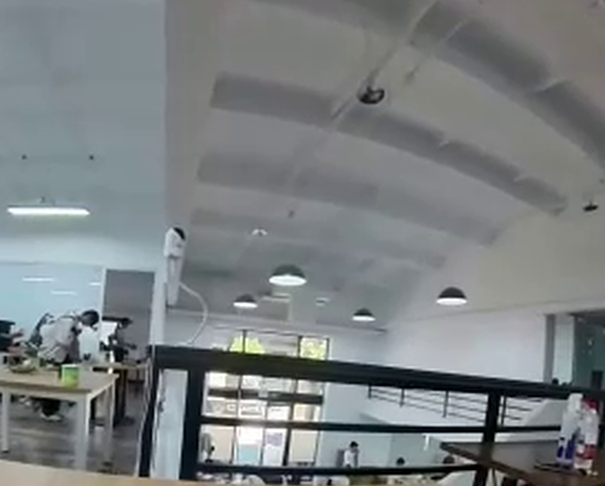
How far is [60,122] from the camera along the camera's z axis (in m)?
3.460

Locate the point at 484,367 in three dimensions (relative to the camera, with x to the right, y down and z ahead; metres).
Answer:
(3.053, 1.791, 5.254)

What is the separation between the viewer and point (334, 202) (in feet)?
17.061

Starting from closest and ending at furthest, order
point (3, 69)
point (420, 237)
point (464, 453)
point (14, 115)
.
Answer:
point (464, 453) < point (3, 69) < point (14, 115) < point (420, 237)

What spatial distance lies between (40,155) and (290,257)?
183.48 inches

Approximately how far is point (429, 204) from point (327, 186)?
5.369 feet

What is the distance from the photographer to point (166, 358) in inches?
37.22

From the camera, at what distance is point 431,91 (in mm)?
3440

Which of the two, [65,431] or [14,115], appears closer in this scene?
[65,431]

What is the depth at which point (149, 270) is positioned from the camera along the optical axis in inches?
210.17

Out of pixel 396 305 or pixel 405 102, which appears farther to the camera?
pixel 396 305

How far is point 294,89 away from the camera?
3499mm

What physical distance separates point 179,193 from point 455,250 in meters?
5.499

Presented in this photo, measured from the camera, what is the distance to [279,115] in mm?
3642

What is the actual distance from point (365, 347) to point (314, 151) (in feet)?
13.071

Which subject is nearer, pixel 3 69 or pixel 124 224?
pixel 3 69

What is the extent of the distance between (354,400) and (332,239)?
12.743ft

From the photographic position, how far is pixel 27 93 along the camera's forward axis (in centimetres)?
289.7

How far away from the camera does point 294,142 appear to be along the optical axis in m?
4.305

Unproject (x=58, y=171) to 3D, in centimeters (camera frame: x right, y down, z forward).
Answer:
(-353.7, -134.8, 436.4)

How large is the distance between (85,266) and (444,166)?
5.346 metres

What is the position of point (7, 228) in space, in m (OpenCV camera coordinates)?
(-4.656, -0.589, 4.227)

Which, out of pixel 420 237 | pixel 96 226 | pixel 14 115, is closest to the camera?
pixel 14 115
